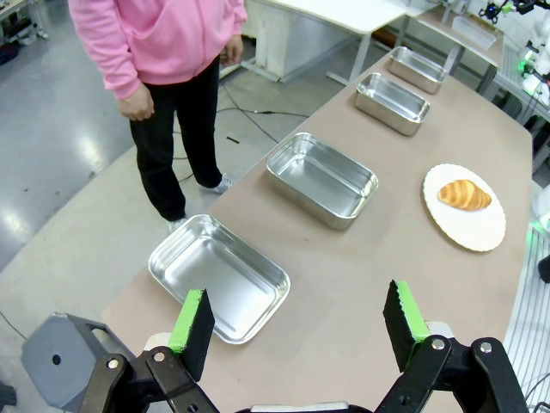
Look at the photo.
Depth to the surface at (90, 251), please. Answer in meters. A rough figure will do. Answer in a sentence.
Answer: The depth of the surface at (90, 251) is 1.42 m.
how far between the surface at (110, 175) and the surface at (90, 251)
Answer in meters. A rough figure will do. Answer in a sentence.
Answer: The distance of the surface at (110, 175) from the surface at (90, 251) is about 0.50 m.
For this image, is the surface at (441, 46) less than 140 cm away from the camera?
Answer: No
